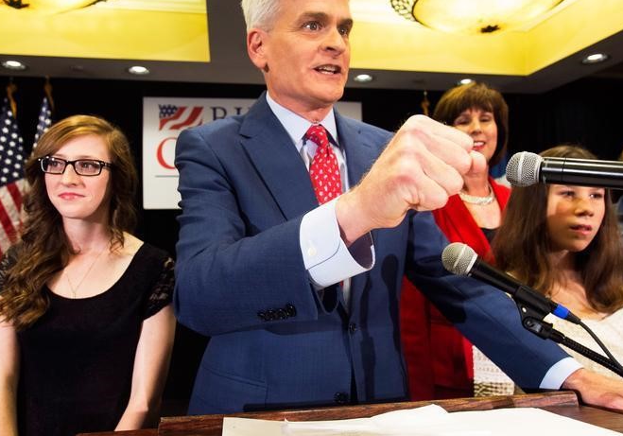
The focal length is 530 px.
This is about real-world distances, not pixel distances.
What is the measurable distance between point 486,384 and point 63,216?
4.66 ft

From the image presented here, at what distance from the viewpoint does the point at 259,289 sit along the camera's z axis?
806 mm

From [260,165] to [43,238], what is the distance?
1019 millimetres

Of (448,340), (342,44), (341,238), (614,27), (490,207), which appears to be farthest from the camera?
(614,27)

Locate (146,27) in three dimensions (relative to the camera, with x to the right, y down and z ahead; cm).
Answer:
(-135, -155, 435)

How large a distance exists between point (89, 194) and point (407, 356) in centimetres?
116

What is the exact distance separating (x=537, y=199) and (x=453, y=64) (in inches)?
126

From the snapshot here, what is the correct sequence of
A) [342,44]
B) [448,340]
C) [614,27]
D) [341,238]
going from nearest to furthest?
[341,238] < [342,44] < [448,340] < [614,27]

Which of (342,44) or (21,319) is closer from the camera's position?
(342,44)

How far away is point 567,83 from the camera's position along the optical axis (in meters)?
5.25

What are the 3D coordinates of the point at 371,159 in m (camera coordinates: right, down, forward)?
(0.14, -0.14, 1.23)

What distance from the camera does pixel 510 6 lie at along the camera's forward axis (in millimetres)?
3112

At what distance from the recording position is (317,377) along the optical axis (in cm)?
102

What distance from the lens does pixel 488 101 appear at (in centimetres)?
233

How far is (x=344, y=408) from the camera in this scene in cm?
76

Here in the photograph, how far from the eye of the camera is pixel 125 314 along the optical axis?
1.66 meters

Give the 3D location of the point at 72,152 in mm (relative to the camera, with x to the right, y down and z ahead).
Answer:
(-781, -214, 1760)

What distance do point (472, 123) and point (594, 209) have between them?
2.37 ft

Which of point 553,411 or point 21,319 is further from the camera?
point 21,319

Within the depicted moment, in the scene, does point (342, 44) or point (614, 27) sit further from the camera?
point (614, 27)

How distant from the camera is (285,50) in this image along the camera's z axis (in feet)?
3.81

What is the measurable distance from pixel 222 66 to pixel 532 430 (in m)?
4.33

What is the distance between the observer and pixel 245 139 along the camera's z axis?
1151 mm
